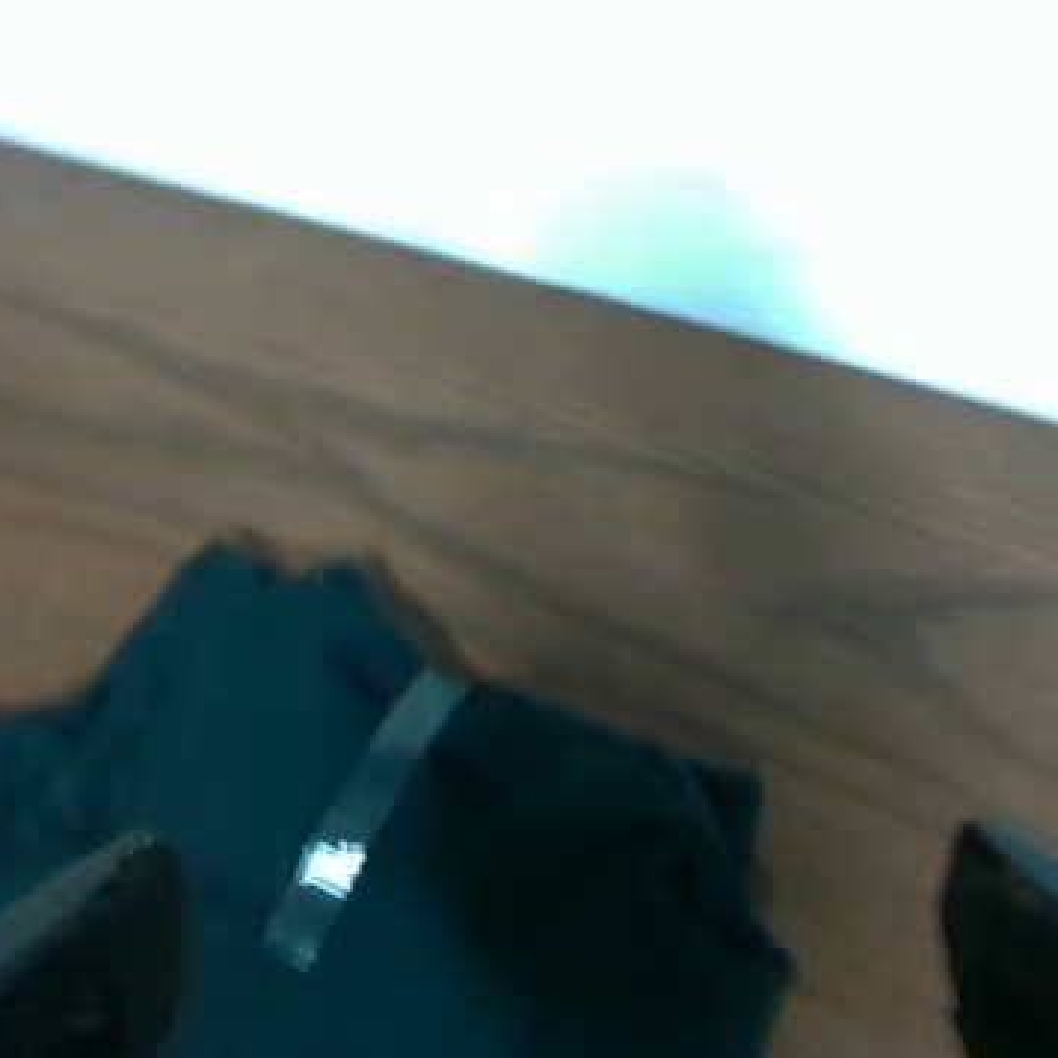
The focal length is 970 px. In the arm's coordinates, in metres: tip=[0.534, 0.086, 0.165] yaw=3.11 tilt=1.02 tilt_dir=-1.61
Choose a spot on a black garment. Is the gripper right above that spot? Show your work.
Black garment: at (552, 937)
Spot straight below the gripper: (523, 1024)
Error right in the image ≈ 0.006 m
Error up in the image ≈ 0.018 m
Image right, in the arm's axes = (cos(yaw), sin(yaw)) = (cos(3.11), sin(3.11)) = (-1.000, 0.032)
Image up, in the arm's axes = (-sin(yaw), cos(yaw)) = (-0.032, -1.000)
Move = error right * image right + error up * image up = 0.006 * (-1.000, 0.032) + 0.018 * (-0.032, -1.000) = (-0.007, -0.018) m
Goal = tip + move = (0.534, 0.086) + (-0.007, -0.018) = (0.527, 0.068) m
Length of the move = sqrt((-0.007)^2 + (-0.018)^2) = 0.019 m
Lined up (within 0.02 m)? 0.019 < 0.02, so yes
